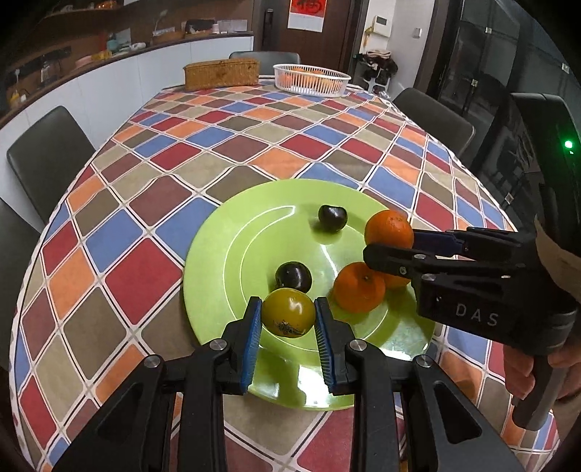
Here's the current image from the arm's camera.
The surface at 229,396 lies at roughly 12.6cm from the camera.
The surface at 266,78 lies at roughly 71.1cm from the camera.
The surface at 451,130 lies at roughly 45.7cm from the camera.
